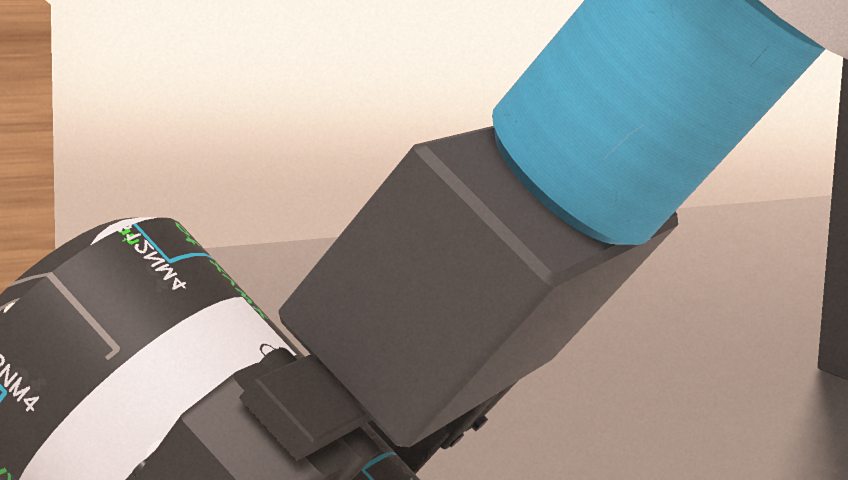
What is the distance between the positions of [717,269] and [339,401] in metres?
4.304

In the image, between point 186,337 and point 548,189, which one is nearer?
point 548,189

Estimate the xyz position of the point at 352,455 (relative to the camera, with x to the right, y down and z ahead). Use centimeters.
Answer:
(-1.4, 4.1, 31.7)

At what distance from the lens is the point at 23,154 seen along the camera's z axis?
1276 millimetres

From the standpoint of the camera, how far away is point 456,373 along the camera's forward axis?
1.004 ft

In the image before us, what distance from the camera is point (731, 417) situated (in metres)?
3.269

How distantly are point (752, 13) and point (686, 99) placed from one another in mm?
20

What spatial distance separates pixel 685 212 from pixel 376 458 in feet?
16.516

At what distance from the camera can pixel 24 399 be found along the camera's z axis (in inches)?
14.02

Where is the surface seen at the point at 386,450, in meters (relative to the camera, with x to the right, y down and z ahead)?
(-0.008, 0.048, 0.374)

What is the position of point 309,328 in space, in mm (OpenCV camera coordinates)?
(-22, 17, 318)

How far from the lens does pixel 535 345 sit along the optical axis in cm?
34.0

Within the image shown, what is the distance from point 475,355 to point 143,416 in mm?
85

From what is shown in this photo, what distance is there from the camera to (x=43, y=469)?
357 mm

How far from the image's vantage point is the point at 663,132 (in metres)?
0.306

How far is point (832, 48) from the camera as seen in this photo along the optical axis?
291mm

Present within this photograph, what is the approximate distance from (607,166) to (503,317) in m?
0.036

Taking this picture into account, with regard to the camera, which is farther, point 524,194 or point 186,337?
point 186,337

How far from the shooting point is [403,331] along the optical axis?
1.015 feet

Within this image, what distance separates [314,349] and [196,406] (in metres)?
0.026
